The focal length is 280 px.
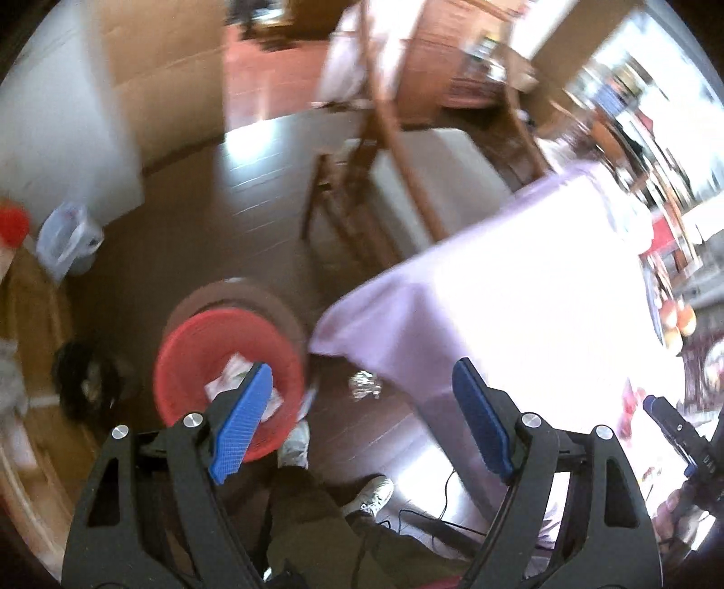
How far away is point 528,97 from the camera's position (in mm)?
1521

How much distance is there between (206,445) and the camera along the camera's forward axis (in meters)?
0.062

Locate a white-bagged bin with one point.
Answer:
(68, 236)

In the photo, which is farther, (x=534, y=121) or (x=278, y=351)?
(x=534, y=121)

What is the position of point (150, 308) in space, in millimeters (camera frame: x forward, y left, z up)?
(785, 761, -67)

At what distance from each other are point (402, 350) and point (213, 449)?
180 millimetres

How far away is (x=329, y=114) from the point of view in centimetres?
142.2

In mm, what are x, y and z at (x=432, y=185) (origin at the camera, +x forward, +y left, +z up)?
(628, -168, 254)

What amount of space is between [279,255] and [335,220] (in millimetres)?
337

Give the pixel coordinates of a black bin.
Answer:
(86, 376)

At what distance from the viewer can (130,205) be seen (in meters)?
0.847

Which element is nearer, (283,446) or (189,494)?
(189,494)

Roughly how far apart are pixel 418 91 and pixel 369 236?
1.417ft

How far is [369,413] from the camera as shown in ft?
2.914

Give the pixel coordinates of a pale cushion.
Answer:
(450, 172)

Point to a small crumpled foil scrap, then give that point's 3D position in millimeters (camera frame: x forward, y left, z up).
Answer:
(378,392), at (920, -54, -356)

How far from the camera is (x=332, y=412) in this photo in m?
0.857

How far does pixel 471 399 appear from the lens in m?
0.090

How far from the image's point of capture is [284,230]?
1.042 metres

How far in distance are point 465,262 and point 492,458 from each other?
0.640 feet

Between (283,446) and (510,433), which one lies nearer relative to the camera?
(510,433)

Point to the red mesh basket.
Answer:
[190, 358]

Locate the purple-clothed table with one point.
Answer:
(521, 295)
